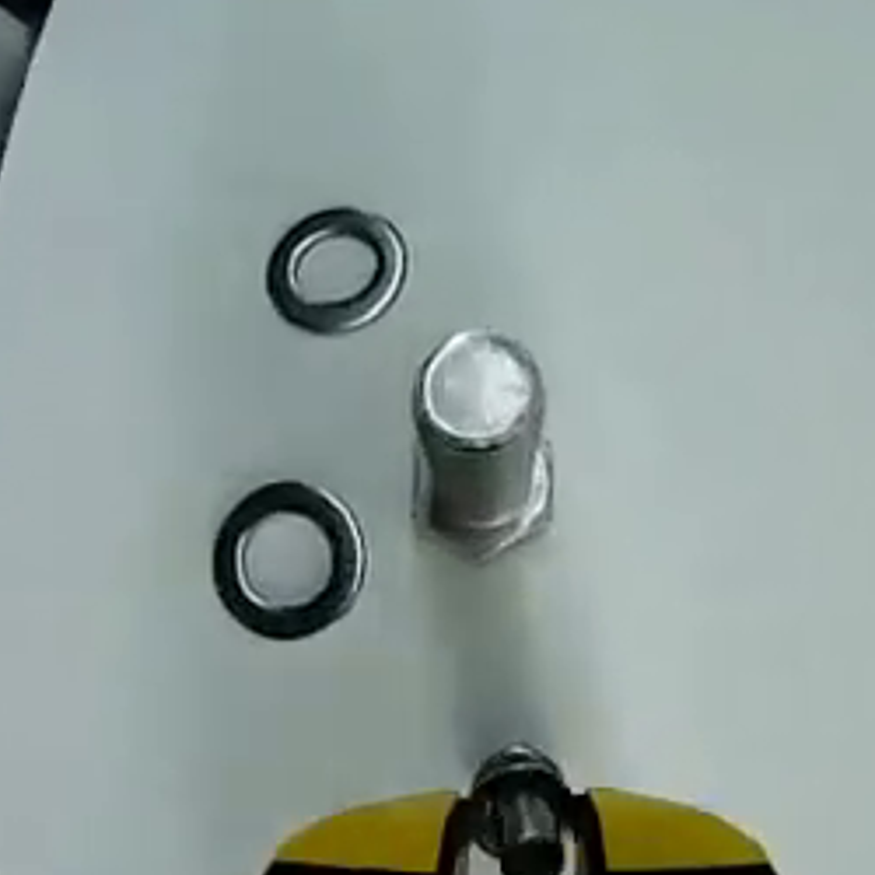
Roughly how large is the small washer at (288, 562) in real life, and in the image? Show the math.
Real size ~ 3.6 cm
Edge pixels: (288, 481), (288, 638)
Apparent size = 638 - 481 = 157 px
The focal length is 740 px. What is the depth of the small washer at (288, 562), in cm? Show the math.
Distance from the camera = focal length * real size / apparent size = 740 * 3.6 / 157 = 17.0 cm
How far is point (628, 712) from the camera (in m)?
0.15
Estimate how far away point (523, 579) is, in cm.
16.2
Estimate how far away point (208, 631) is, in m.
0.16
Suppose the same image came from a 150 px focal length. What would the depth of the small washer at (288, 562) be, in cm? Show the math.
Distance from the camera = focal length * real size / apparent size = 150 * 3.6 / 157 = 3.4 cm
